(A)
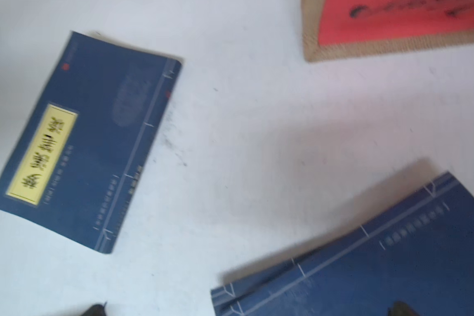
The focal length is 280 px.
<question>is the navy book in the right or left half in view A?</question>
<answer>Right</answer>
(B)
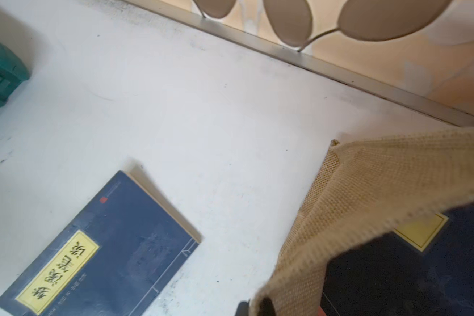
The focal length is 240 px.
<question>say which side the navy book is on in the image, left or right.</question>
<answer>Left</answer>
